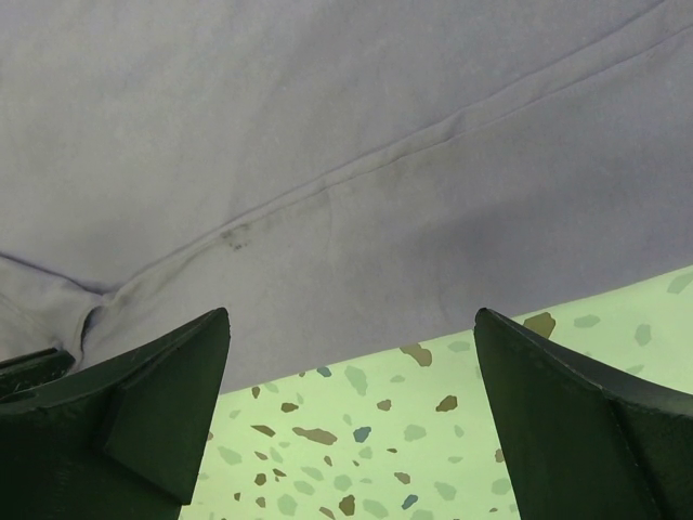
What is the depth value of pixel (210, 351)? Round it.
13 cm
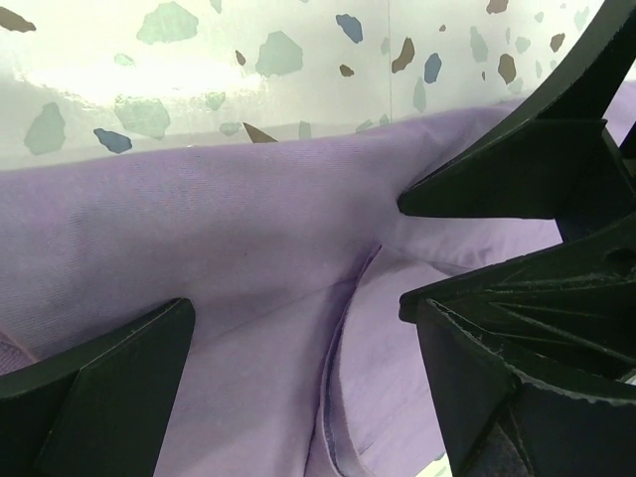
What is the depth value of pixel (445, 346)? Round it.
11 cm
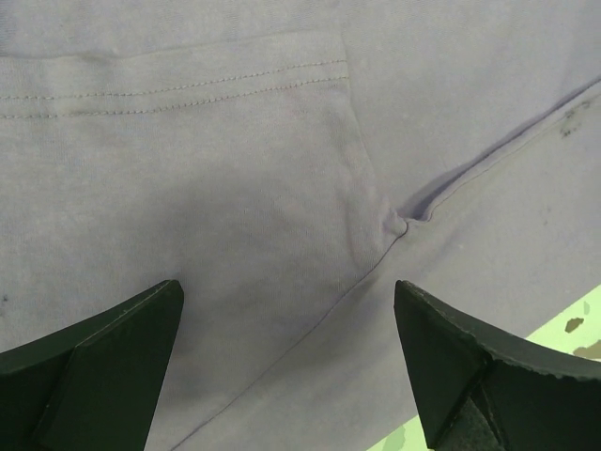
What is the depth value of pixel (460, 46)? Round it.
17 cm
